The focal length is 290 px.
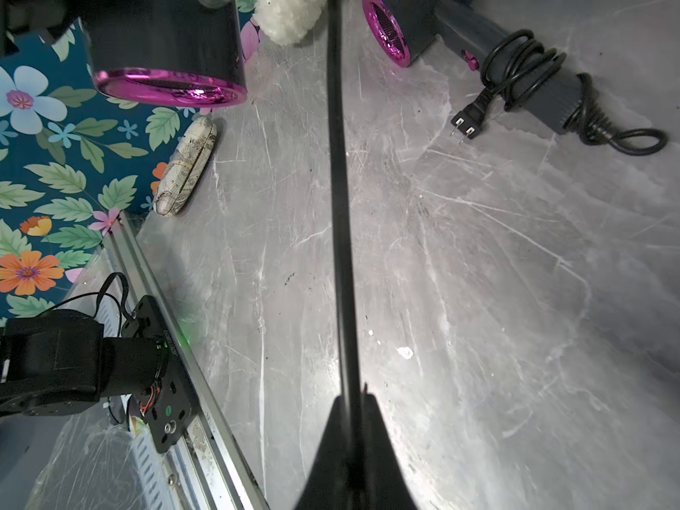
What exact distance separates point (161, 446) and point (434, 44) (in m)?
0.536

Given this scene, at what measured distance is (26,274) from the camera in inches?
21.13

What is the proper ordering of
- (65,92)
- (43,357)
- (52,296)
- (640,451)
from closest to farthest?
(640,451), (43,357), (65,92), (52,296)

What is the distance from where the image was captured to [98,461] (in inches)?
16.36

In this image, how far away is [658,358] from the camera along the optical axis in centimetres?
17.2

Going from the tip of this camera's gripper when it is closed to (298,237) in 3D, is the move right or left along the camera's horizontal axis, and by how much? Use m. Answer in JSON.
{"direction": "left", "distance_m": 0.051}

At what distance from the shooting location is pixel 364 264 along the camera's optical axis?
0.287 m

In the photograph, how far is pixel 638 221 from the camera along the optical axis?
19.1 centimetres

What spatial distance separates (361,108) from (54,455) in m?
0.675

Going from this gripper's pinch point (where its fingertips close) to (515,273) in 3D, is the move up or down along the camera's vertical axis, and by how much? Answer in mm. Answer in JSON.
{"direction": "up", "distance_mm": 35}

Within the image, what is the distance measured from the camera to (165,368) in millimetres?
378

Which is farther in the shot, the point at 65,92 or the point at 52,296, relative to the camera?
the point at 52,296

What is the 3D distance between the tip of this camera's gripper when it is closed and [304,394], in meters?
0.208

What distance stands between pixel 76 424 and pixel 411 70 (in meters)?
0.676

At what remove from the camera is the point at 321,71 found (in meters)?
0.391

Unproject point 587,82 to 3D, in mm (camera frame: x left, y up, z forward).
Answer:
(-180, 117, 199)

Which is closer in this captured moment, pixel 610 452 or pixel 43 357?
pixel 610 452

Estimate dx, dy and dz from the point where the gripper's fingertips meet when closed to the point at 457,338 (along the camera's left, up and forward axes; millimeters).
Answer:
(-92, -14, 133)

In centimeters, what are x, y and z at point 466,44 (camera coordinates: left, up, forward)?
(-11.6, 17.9, 25.3)

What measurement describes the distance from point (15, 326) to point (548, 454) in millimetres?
451

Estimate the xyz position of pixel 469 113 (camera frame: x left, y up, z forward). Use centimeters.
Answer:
(-11.8, 12.0, 25.4)

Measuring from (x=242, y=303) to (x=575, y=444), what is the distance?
328 mm

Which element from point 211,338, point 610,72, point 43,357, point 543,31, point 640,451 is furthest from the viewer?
point 211,338

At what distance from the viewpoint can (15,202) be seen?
47.1 centimetres

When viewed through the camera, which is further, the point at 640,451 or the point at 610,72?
the point at 610,72

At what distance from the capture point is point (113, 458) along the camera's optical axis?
0.400 m

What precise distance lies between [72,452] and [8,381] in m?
0.282
